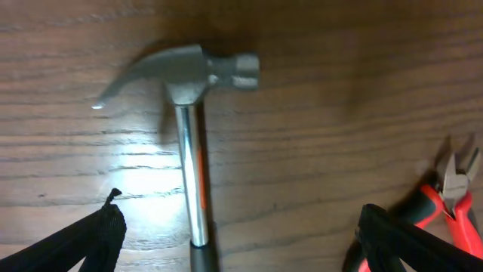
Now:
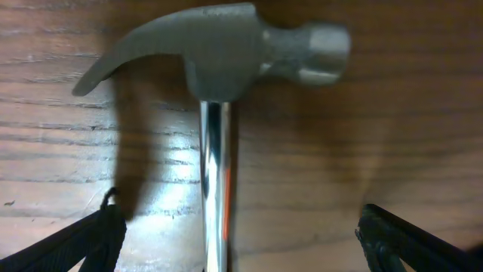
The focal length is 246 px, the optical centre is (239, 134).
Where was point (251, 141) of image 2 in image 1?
[215, 133]
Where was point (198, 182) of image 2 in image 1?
[181, 168]
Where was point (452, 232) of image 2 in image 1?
[377, 194]
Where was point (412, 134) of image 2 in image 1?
[327, 120]
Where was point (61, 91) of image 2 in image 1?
[82, 107]
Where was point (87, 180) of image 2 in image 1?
[99, 172]
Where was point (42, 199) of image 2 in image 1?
[67, 190]
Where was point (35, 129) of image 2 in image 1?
[63, 136]
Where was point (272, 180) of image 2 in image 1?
[234, 162]
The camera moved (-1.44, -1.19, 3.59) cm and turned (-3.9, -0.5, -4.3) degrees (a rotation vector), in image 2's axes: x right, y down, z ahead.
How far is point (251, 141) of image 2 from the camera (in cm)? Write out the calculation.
Same point in image 1: (215, 133)
Lens distortion: small
Without the rotation = (215, 133) rotated by (3.9, 0.5, 4.3) degrees = (218, 115)
Parallax in x = 218 − 251 = -33 px
Pixels from centre = 218 − 239 = -21 px
Depth = (focal length × move right − pixels from centre × move ahead) / parallax = (246 × (-1.44) − (-21) × 3.59) / (-33) = (-354.24 − (-75.39)) / (-33) = -278.85 / (-33) = 8.5 cm
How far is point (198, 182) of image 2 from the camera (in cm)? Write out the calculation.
Same point in image 1: (181, 168)
Lens distortion: small
Without the rotation = (181, 168) rotated by (3.9, 0.5, 4.3) degrees = (182, 147)
Parallax in y = 147 − 182 = -35 px
Pixels from centre = 147 − 134 = 13 px
Depth = (focal length × move down − pixels from centre × move ahead) / parallax = (246 × (-1.19) − 13 × 3.59) / (-35) = (-292.74 − 46.67) / (-35) = -339.41 / (-35) = 9.7 cm
